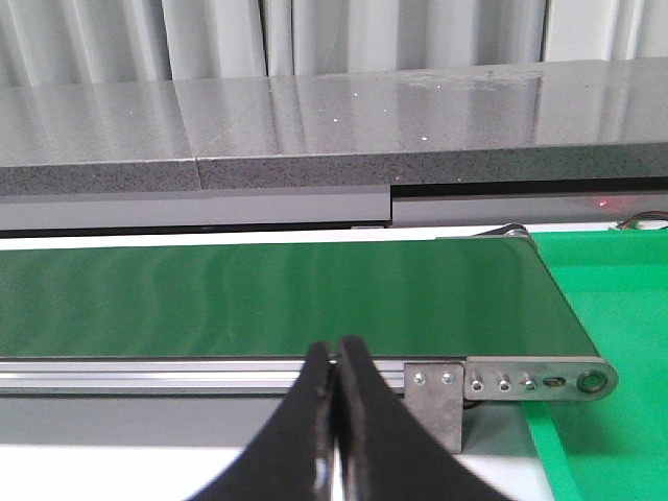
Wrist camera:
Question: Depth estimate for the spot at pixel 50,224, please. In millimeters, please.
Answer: 651 mm

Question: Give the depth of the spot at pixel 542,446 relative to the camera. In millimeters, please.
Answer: 285 mm

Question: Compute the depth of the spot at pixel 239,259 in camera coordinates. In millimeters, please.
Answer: 415 mm

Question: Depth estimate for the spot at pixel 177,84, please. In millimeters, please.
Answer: 1104 mm

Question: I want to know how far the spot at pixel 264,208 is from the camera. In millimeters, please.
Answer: 622 mm

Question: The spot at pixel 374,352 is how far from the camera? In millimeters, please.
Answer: 301 mm

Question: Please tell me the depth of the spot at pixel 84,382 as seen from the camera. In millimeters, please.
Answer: 317 mm

